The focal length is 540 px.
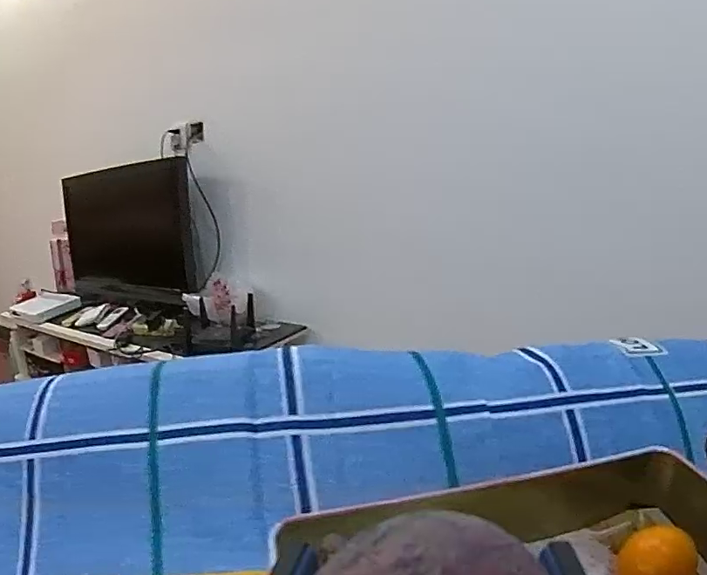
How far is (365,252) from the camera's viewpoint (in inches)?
57.21

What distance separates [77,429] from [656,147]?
1152mm

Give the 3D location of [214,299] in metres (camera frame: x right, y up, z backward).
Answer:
(-0.424, -0.024, -1.593)

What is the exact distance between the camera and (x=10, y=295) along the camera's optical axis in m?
2.861

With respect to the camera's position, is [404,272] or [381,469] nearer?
[381,469]

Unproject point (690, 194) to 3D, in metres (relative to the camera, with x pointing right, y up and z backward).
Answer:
(0.699, 0.241, -0.975)

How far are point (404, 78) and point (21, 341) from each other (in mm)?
1972

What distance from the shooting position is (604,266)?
1.114 metres

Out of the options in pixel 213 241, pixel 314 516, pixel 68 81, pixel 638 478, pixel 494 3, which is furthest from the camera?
pixel 68 81

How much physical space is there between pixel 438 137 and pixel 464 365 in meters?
1.069

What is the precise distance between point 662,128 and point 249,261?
1.231 meters

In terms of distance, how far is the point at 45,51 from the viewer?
2.199m

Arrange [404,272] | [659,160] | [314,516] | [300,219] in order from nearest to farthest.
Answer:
[314,516], [659,160], [404,272], [300,219]

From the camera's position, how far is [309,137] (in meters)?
1.480

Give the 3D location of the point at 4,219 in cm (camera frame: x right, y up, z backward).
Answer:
(-210.4, 54.5, -273.3)

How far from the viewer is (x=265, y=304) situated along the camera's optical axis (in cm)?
168.4

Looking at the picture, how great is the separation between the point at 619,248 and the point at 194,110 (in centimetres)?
137.7

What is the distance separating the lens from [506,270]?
1.250 metres

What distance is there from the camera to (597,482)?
0.224 metres

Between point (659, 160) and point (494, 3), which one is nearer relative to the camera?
point (659, 160)

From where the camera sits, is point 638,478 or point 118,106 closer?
point 638,478

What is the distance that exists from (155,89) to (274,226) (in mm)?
775

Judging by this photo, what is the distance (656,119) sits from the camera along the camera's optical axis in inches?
38.86
